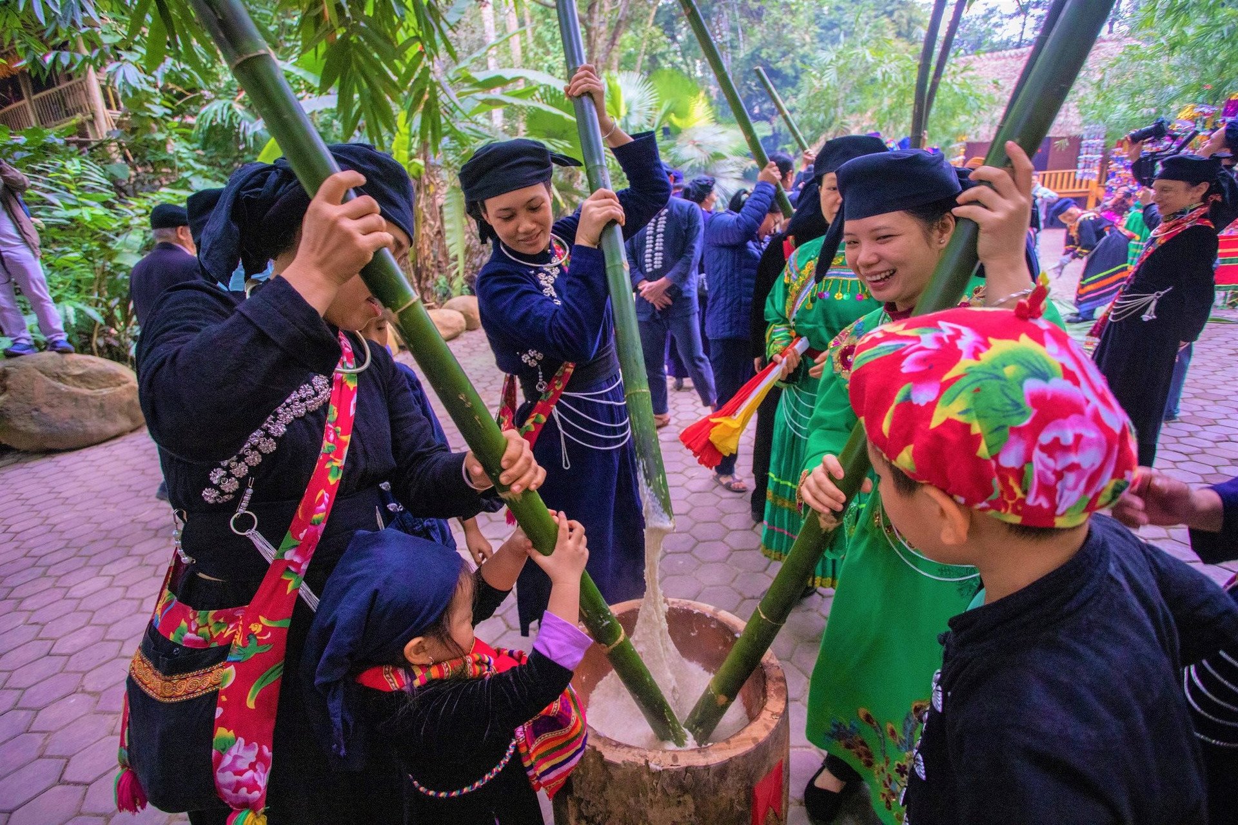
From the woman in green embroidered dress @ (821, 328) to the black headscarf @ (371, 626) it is 133 centimeters.
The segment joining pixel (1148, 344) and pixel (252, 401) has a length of 307 centimeters.
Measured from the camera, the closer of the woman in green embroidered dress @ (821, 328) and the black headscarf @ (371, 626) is the black headscarf.
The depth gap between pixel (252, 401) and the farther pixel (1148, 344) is 188 centimeters.
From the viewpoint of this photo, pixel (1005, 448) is 76 centimeters away.
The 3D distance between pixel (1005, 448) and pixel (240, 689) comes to 103 centimeters.
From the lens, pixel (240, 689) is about 105 centimeters away.
